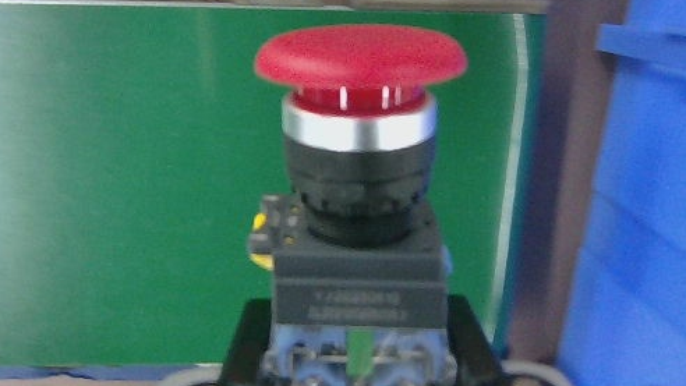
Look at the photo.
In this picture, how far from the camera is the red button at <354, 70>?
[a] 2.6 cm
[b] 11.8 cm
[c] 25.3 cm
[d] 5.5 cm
[b] 11.8 cm
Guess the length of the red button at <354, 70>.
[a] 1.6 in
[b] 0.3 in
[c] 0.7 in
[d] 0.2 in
[a] 1.6 in
